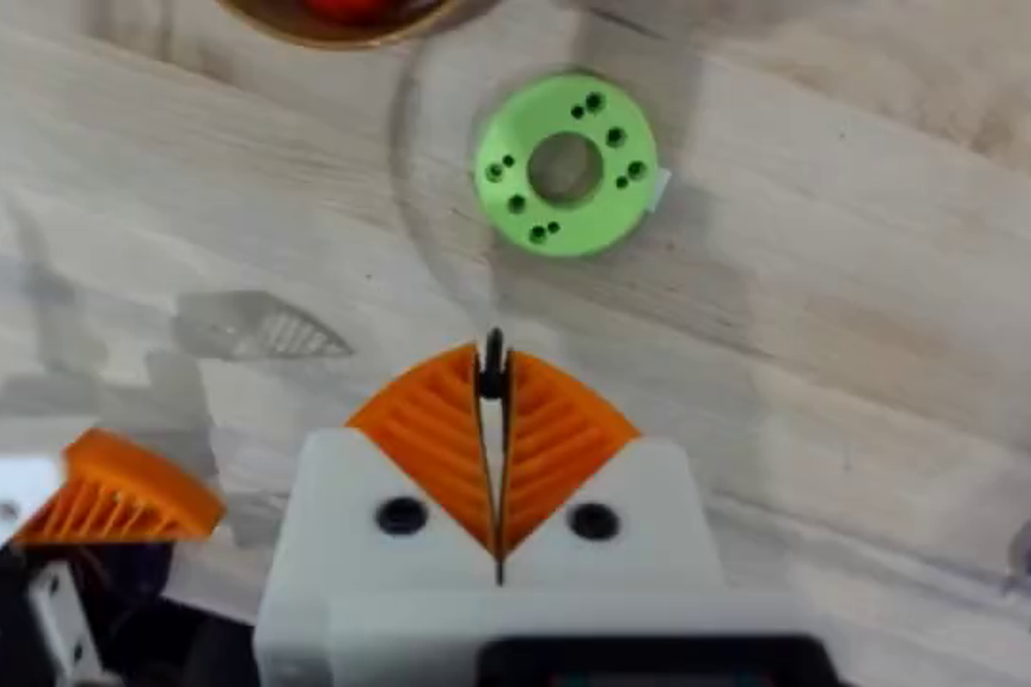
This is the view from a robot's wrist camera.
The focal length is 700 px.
range to the green disc at (571, 104) ... 32.8 centimeters
gripper opening for the green disc at (571, 104) ... 8.8 centimeters
